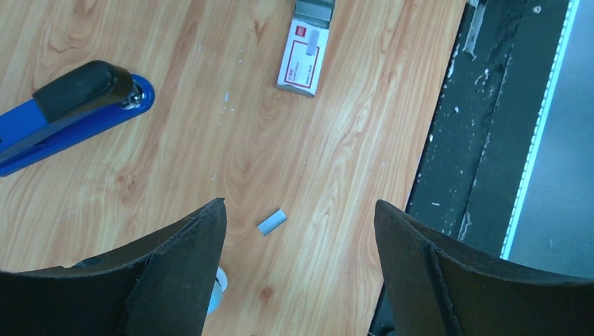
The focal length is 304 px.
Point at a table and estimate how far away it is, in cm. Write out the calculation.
Position in the image: (336, 139)
Opposite edges: (25, 168), (416, 168)
Size in pixels = 416 - 25 = 391 px
True size ≈ 37.6 cm
Distance = focal length * true size / size in pixels = 304 * 37.6 / 391 = 29.2 cm
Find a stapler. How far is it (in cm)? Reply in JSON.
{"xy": [70, 122], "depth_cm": 24.3}
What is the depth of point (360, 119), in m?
0.32
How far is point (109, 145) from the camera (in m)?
0.28
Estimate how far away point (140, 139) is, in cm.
28.5
